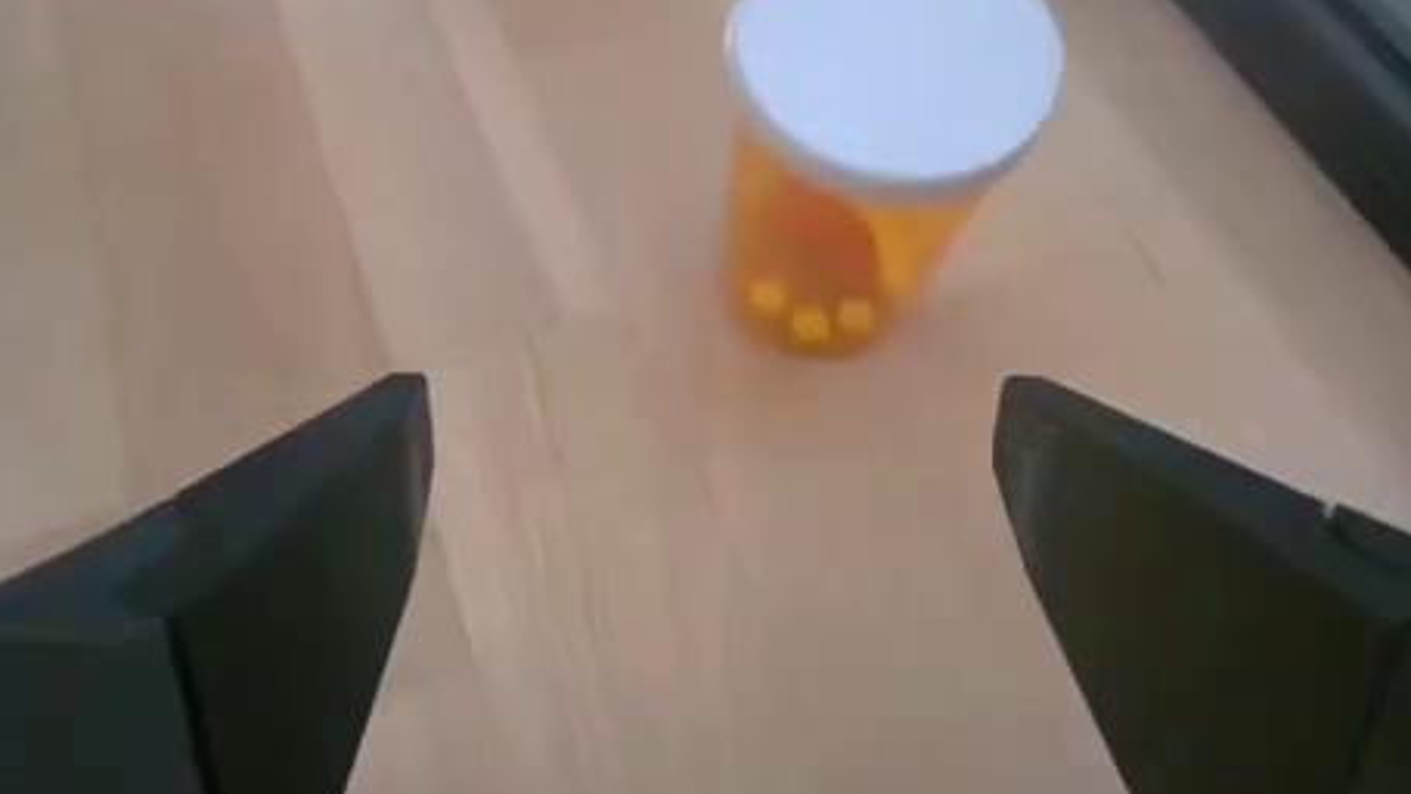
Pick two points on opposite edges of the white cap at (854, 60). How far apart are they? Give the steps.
Physical size ≈ 4.6 cm
Edge pixels: (730, 60), (1062, 60)
Size in the image = 1062 − 730 = 332 px
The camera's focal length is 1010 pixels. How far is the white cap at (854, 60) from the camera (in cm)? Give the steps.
Depth = focal length × physical size ÷ size in the image = 1010 × 4.6 ÷ 332 = 14.0 cm
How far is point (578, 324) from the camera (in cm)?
19.4
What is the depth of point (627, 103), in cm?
21.9
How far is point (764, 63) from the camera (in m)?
0.142
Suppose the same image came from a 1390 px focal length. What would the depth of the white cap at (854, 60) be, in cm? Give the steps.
Depth = focal length × physical size ÷ size in the image = 1390 × 4.6 ÷ 332 = 19.3 cm
